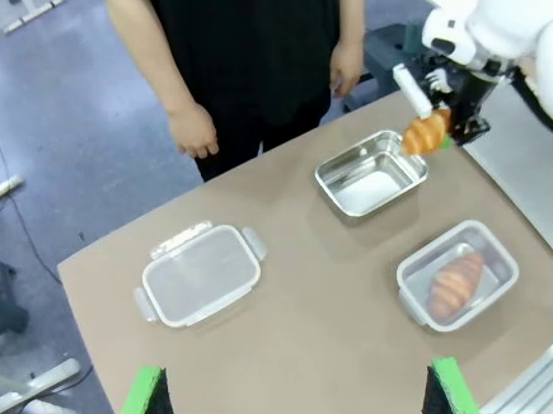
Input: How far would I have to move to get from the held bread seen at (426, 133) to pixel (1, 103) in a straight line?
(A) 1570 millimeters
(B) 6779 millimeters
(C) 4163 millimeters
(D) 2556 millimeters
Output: D
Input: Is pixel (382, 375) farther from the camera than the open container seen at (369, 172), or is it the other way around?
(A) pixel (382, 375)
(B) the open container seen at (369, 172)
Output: B
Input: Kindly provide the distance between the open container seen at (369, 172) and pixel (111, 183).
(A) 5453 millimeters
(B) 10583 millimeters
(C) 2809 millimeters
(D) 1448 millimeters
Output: D
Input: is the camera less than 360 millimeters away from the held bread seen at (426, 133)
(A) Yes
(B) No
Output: B
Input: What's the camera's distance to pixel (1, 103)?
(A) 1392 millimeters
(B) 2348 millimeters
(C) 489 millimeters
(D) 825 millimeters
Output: B
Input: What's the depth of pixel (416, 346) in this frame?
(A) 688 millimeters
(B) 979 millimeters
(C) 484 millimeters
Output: A
